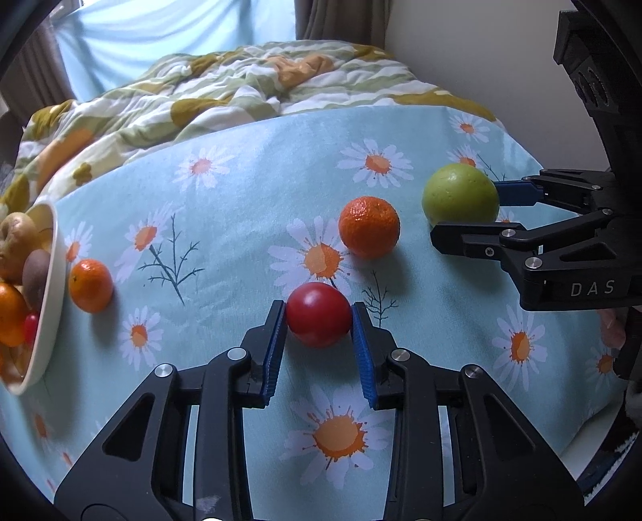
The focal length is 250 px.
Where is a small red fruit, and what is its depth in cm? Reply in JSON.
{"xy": [319, 314], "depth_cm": 10.9}
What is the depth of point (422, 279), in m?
0.145
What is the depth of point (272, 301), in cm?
13.6
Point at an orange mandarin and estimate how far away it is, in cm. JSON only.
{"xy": [369, 232], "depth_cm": 12.9}
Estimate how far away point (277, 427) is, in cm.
10.2
